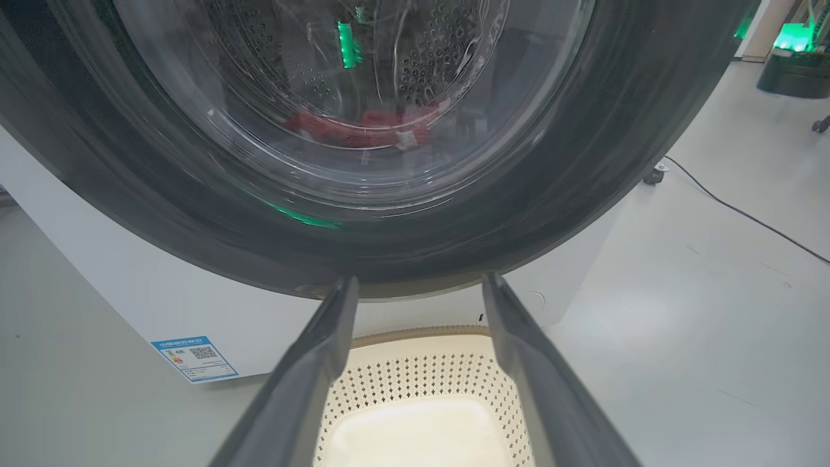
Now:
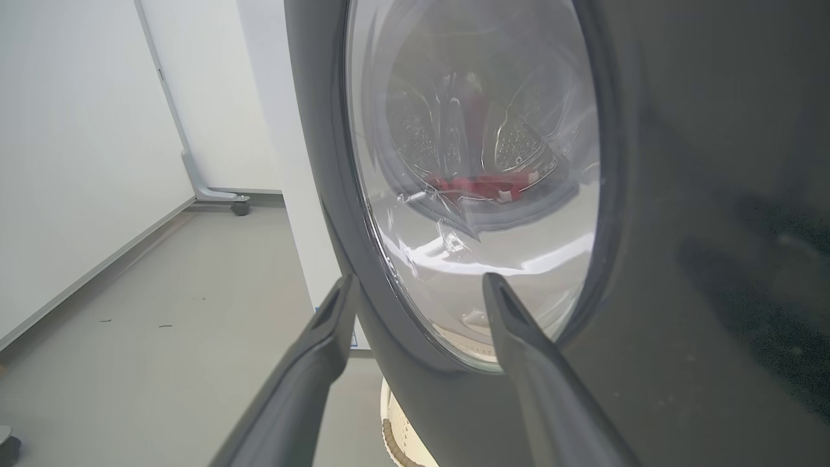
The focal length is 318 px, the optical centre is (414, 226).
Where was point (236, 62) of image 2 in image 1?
out of view
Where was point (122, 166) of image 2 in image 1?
out of view
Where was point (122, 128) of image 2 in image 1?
out of view
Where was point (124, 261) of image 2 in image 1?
out of view
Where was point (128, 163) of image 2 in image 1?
out of view
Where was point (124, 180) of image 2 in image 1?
out of view
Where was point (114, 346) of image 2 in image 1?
out of view
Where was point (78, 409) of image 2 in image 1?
out of view
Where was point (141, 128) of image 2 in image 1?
out of view
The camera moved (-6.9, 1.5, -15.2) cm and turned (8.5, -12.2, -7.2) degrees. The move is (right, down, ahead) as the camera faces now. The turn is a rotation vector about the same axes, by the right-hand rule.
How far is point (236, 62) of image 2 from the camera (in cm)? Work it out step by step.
Same point in image 1: out of view, so can't triangulate
Estimated depth: about 83.6 cm
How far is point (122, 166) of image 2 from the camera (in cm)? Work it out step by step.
Same point in image 1: out of view, so can't triangulate
Estimated depth: about 81.7 cm
